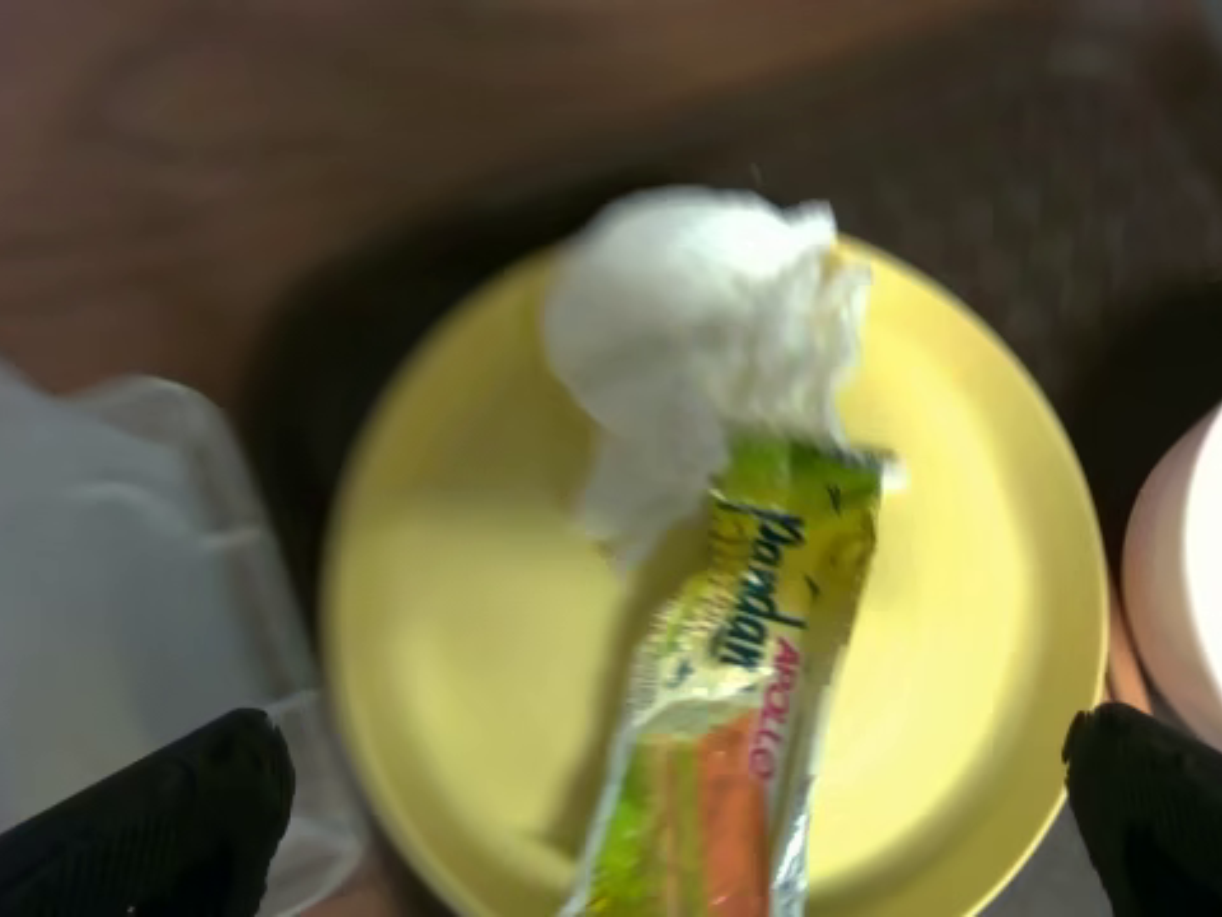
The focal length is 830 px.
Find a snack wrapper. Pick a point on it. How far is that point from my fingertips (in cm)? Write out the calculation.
Where the fingertips would meet: at (665, 753), depth: about 9.5 cm
Snack wrapper: at (698, 836), depth: about 19.3 cm
Forward = object depth - fingertip depth = 19.3 - 9.5 = 9.8 cm
Right of the fingertips: about 0.7 cm
Down from the fingertips: about 5.4 cm
Straight-line distance = sqrt(forward^2 + right^2 + down^2) = sqrt(9.8^2 + 0.7^2 + 5.4^2) = 11.2 cm
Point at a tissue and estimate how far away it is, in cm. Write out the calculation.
Position in the image: (703, 309)
Edge pixels: (571, 390), (857, 338)
Span in pixels = sqrt((857 - 571)^2 + (390 - 338)^2) = 291 px
Real span: about 7.2 cm
Distance from the camera = focal length * real span / span in pixels = 830 * 7.2 / 291 = 20.5 cm
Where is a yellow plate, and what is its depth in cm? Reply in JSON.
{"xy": [482, 610], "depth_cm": 21.3}
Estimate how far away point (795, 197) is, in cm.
24.2
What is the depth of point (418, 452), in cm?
20.9
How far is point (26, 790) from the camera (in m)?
0.199
